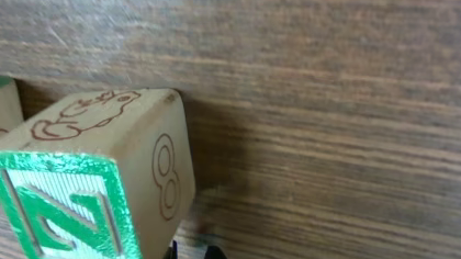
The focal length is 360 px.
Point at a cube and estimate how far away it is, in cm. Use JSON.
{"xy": [89, 169], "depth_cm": 5.9}
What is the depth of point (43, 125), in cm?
7.1
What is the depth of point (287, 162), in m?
0.08
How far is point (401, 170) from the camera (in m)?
0.07
